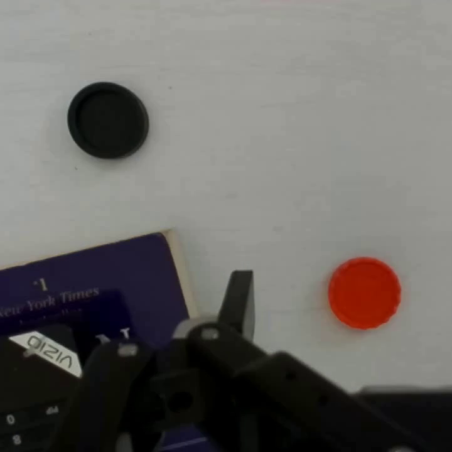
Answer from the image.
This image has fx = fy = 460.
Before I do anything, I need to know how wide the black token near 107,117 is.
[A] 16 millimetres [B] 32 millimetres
[B]
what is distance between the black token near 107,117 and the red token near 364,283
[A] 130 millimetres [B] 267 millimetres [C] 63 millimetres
[A]
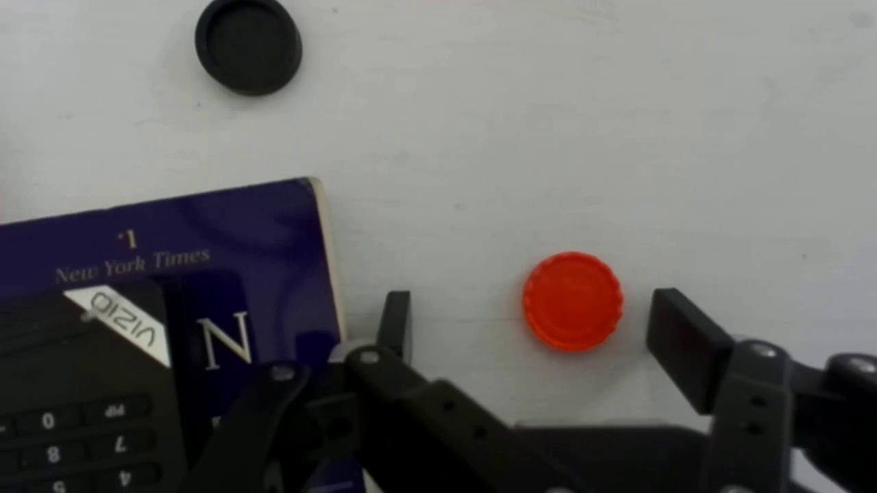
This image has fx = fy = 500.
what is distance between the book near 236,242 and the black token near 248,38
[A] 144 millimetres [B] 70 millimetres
[B]
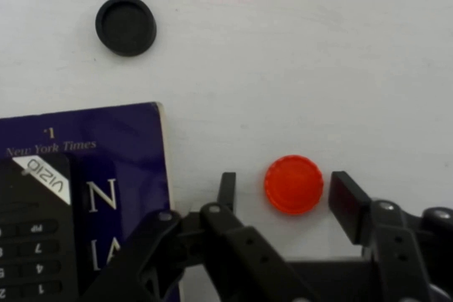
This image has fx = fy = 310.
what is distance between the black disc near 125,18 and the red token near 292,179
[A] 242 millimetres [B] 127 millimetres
[B]
